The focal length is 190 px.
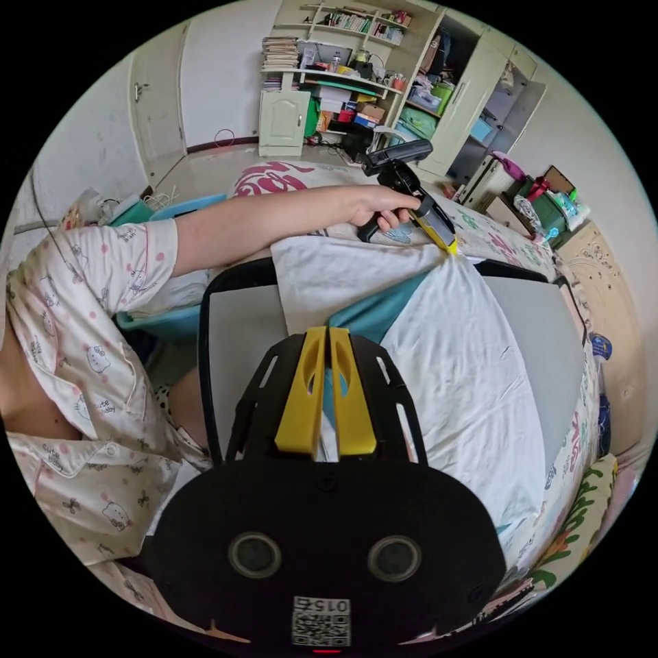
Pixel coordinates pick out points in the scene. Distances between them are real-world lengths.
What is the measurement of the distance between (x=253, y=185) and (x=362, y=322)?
1.361 feet

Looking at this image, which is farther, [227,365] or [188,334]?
[188,334]

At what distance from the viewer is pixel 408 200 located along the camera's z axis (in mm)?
278

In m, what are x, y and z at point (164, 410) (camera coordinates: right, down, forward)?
(-0.465, 0.221, 0.409)

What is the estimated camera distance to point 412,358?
0.24 m

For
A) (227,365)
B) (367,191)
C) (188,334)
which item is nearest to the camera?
(227,365)

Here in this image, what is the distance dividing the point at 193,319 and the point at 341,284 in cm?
52.3

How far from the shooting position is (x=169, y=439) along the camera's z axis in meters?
0.37

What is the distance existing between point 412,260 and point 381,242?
0.227 ft

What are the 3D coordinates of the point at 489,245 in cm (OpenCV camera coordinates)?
(60.2, -32.3, 51.4)

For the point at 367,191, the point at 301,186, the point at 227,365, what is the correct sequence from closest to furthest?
the point at 227,365, the point at 367,191, the point at 301,186

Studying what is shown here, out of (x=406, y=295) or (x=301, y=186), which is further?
(x=301, y=186)

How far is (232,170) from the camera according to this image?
4.950 ft

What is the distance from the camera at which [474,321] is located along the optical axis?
28.3 cm

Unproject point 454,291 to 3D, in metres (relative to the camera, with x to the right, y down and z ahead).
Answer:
(0.232, -0.076, 0.302)

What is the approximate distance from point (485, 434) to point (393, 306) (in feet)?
0.81

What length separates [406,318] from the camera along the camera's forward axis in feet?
0.86

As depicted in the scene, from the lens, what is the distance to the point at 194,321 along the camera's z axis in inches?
21.62

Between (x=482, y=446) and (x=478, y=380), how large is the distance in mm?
102

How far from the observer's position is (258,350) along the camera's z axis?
0.22 m

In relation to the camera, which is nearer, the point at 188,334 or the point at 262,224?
the point at 262,224

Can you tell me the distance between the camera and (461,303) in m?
0.29

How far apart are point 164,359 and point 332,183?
0.98 meters
